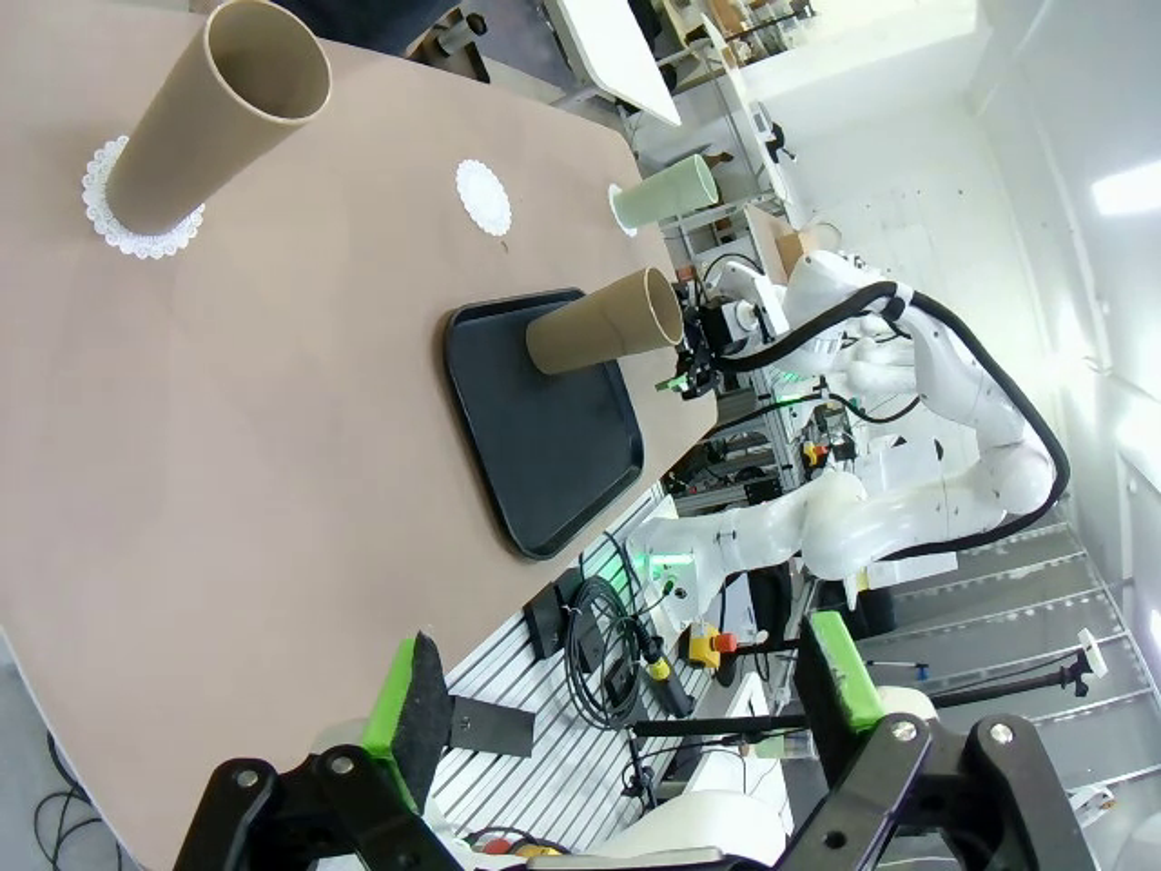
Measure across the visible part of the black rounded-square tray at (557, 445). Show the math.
Physical size ≈ 26.5 cm
Edge pixels: (506, 300), (587, 523)
Size in pixels = √((587 - 506)² + (523 - 300)²) = 237 px
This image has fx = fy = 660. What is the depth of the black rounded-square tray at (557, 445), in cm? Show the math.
Distance from the camera = focal length × physical size / size in pixels = 660 × 26.5 / 237 = 73.8 cm
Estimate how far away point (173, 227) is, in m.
0.363
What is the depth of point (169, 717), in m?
0.312
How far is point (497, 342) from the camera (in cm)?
68.1
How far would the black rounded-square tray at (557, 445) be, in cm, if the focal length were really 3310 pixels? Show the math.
Distance from the camera = focal length × physical size / size in pixels = 3310 × 26.5 / 237 = 370.1 cm
